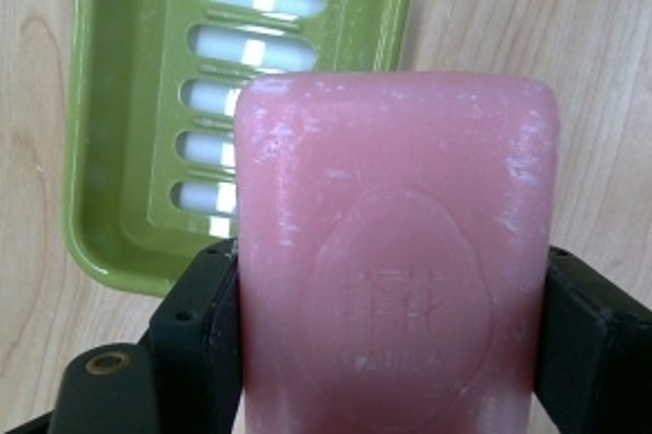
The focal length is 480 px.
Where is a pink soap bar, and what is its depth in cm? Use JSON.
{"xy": [394, 163], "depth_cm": 7.0}
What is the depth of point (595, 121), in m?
0.171
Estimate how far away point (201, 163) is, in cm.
17.2
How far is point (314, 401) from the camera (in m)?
0.079
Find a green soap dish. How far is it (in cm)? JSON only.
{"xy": [170, 54], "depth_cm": 16.1}
